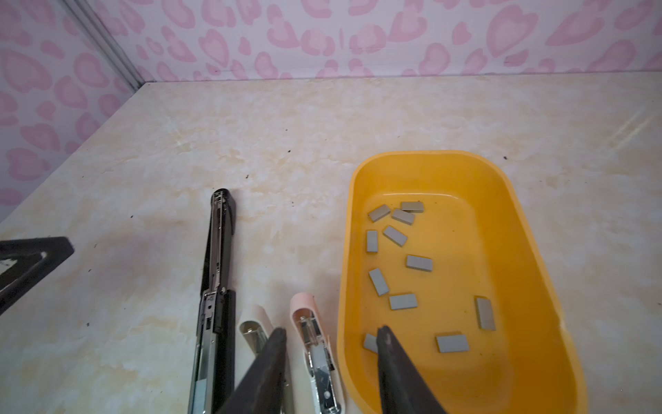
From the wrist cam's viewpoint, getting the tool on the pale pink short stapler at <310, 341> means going down.
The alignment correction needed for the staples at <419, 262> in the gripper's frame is 10.4 centimeters right and 8.2 centimeters down.
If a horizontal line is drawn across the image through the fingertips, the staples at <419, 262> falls above it.
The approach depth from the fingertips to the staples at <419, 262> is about 14.4 centimeters.
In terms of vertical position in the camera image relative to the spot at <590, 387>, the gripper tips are further up.
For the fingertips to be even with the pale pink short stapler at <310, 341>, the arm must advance 7.9 centimeters.
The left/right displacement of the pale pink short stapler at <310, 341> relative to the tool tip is 1.5 centimeters left.
